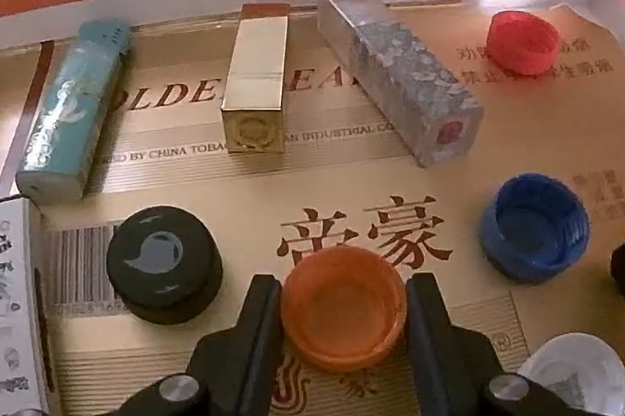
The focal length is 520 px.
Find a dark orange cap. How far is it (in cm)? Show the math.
Pixel: (344, 308)
Endpoints: (344, 244), (344, 374)
Size in pixels = 374 − 244 = 130 px
True size ≈ 3.1 cm
Depth = focal length × true size ÷ size in pixels = 520 × 3.1 ÷ 130 = 12.4 cm
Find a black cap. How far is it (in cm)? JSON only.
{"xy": [164, 261], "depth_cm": 12.0}
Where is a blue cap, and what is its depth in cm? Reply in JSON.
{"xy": [536, 229], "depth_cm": 14.2}
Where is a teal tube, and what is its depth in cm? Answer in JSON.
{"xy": [75, 111], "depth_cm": 14.9}
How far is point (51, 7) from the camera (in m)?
0.178
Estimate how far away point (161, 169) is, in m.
0.153
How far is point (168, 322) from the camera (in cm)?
12.2
